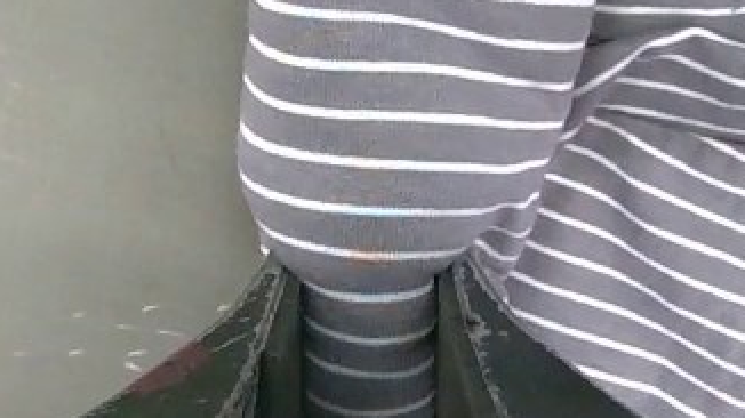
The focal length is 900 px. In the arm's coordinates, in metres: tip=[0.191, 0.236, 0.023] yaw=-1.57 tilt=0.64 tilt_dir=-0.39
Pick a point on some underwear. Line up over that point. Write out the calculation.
Underwear: at (421, 69)
Going straight down, the gripper lands at: (375, 266)
Gap right in the image ≈ 0.002 m
Gap up in the image ≈ 0.036 m
Image right, in the arm's axes = (cos(yaw), sin(yaw)) = (cos(-1.57), sin(-1.57)) = (0.001, -1.000)
Image up, in the arm's axes = (-sin(yaw), cos(yaw)) = (1.000, 0.001)
Move = gap right * image right + gap up * image up = 0.002 * (0.001, -1.000) + 0.036 * (1.000, 0.001) = (0.036, -0.002) m
New position = tip + move = (0.191, 0.236) + (0.036, -0.002) = (0.227, 0.234) m
Length of the move = sqrt(0.036^2 + (-0.002)^2) = 0.036 m
Lined up before the move (within 0.02 m)? 0.036 >= 0.02, so no
